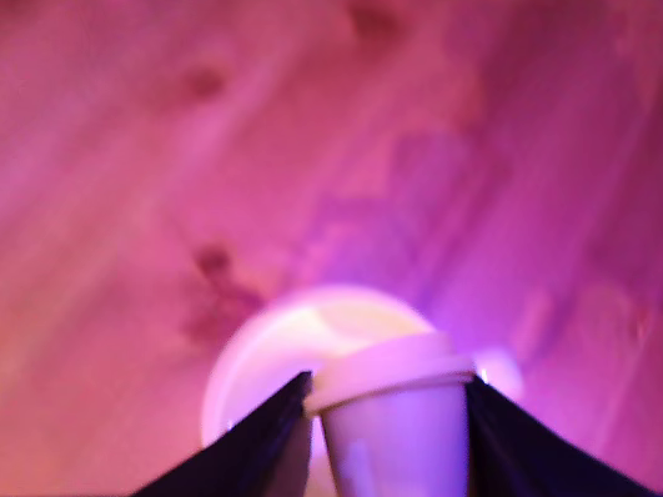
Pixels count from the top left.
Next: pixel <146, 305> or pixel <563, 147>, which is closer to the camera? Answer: pixel <146, 305>
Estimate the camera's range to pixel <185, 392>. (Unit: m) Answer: around 0.250 m
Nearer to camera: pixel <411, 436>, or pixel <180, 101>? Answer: pixel <411, 436>
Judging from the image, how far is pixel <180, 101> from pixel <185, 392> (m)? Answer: around 0.155 m
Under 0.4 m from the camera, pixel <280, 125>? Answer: yes
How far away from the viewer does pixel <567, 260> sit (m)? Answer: around 0.283 m
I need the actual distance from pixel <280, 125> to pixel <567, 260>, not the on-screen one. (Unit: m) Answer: around 0.165 m
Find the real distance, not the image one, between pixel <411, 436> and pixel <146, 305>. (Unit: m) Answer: around 0.196 m
